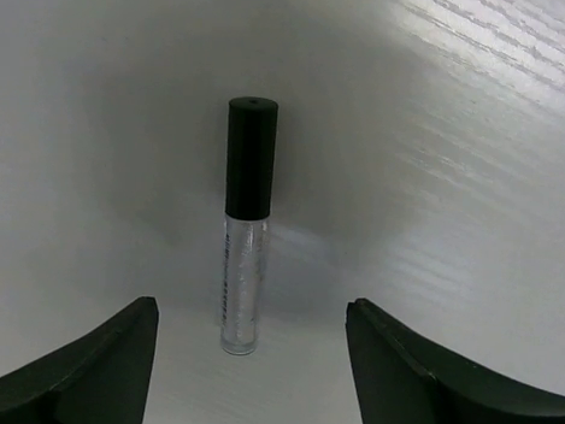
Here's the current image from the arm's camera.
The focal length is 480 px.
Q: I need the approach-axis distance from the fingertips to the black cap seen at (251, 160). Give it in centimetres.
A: About 2.2 centimeters
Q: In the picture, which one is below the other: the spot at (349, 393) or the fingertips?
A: The spot at (349, 393)
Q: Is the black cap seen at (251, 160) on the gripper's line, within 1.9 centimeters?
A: No
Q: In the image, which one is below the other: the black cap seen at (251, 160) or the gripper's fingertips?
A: The gripper's fingertips
